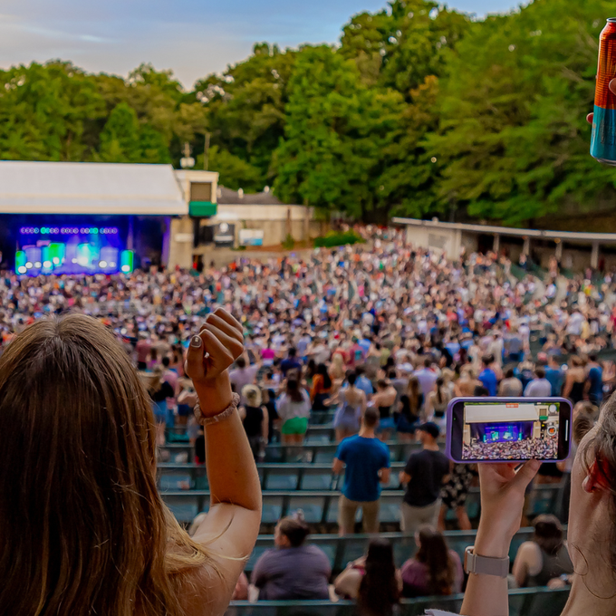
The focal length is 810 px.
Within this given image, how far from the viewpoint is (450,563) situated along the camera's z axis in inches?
186

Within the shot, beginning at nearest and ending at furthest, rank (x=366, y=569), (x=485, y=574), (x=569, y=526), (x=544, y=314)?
1. (x=569, y=526)
2. (x=485, y=574)
3. (x=366, y=569)
4. (x=544, y=314)

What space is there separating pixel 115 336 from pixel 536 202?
3784 centimetres

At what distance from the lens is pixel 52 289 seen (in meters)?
26.7

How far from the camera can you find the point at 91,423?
129cm

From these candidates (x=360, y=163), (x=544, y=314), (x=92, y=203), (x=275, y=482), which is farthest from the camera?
(x=360, y=163)

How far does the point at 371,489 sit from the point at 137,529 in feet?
15.9

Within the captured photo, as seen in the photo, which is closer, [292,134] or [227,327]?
[227,327]

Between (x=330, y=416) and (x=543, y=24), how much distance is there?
31.8m

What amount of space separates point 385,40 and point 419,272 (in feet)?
124

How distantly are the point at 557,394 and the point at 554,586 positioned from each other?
5737mm

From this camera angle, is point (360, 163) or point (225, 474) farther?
point (360, 163)

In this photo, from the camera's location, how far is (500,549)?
4.81ft

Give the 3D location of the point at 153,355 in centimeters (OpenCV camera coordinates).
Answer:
(-243, 75, 1296)

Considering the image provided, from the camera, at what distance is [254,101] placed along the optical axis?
59195 millimetres

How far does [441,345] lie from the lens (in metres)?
14.3

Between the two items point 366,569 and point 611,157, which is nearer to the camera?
point 611,157

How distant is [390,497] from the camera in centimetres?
696

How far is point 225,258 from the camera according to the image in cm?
4035

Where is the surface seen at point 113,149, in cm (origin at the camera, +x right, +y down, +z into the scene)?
(-1312, -1070, 5548)

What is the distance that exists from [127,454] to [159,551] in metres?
0.17

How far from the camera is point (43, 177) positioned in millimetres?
37254

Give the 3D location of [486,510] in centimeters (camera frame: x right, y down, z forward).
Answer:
(33, 38, 153)
